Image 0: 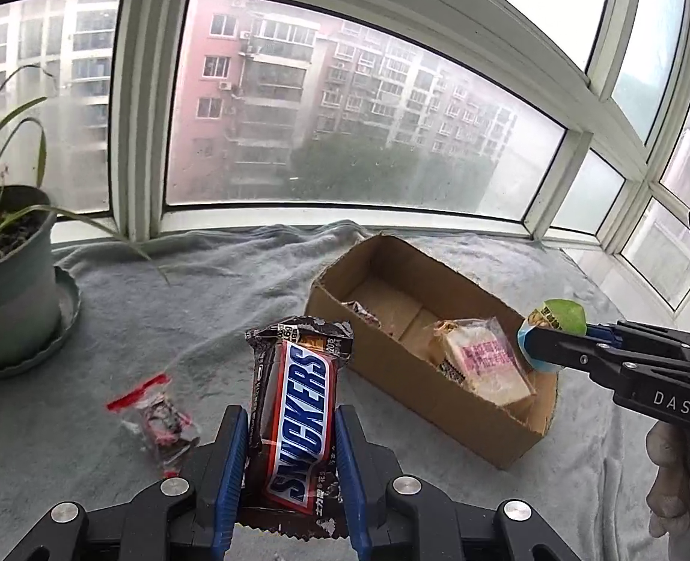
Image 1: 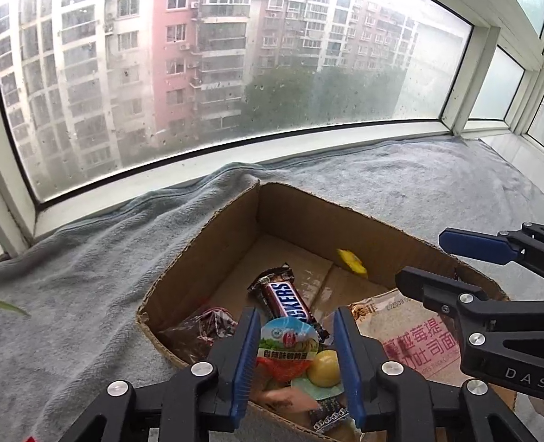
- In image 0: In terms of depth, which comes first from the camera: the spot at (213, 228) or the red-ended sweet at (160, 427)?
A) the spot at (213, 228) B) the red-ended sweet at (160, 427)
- B)
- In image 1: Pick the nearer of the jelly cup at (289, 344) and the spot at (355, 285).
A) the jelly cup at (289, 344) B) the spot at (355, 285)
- A)
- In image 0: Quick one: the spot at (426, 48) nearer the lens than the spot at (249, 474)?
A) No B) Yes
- A)
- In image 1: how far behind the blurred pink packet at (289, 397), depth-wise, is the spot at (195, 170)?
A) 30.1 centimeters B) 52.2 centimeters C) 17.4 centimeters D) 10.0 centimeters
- C)
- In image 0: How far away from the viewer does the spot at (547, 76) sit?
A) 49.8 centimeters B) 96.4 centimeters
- A)
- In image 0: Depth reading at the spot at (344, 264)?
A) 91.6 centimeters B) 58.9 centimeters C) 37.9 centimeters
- C)
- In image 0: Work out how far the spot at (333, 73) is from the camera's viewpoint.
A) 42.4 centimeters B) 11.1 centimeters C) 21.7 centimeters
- A)
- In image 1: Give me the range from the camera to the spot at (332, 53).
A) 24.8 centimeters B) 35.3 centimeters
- B)
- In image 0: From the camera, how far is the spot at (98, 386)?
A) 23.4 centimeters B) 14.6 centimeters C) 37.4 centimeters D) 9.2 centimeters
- A)
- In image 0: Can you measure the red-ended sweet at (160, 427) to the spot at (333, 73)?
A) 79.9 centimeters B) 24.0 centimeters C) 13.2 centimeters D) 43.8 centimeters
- D)
